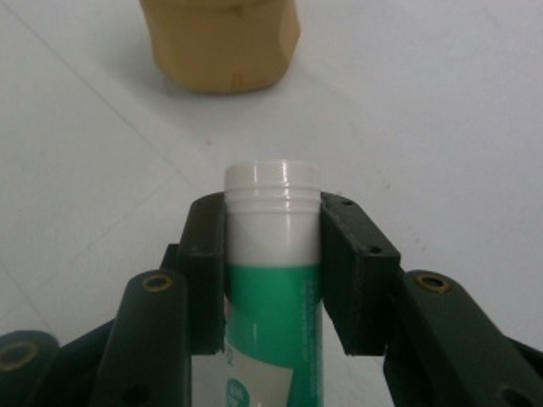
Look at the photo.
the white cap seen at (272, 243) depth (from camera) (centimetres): 7.6
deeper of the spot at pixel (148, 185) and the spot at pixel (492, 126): spot at pixel (492, 126)
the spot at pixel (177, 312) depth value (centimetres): 6.0
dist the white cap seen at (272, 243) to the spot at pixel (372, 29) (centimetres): 21.0
